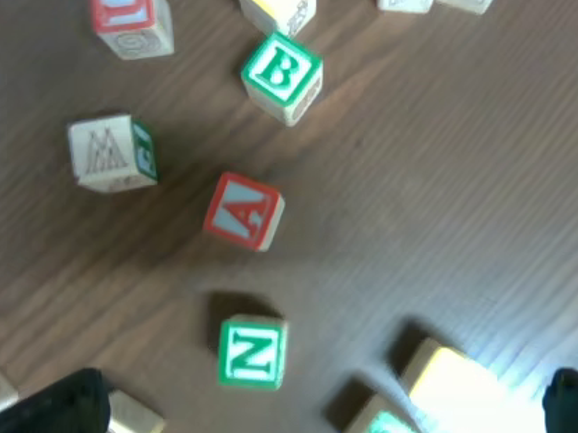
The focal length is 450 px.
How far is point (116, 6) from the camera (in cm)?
22.2
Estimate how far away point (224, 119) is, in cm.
25.0
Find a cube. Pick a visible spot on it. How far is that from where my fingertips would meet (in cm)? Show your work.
Where the fingertips would meet: at (317, 395), depth ~ 9.5 cm
Cube: at (128, 14), depth ~ 22.2 cm
Forward = object depth - fingertip depth = 22.2 - 9.5 = 12.7 cm
Right of the fingertips ~ -9.5 cm
Down from the fingertips ~ -14.3 cm
Straight-line distance = sqrt(forward**2 + right**2 + down**2) = sqrt(12.7**2 + (-9.5)**2 + (-14.3)**2) = 21.4 cm
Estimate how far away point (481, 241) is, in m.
0.246
